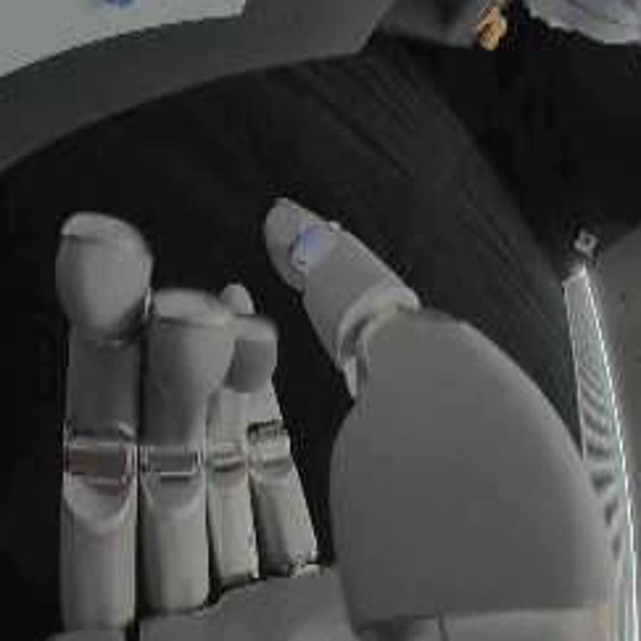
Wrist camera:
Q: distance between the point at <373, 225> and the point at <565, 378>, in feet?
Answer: 5.3
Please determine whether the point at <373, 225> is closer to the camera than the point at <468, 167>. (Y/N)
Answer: Y
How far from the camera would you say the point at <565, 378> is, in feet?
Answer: 6.2
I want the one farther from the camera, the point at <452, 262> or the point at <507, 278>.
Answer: point at <507, 278>
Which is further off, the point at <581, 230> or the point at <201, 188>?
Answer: point at <581, 230>
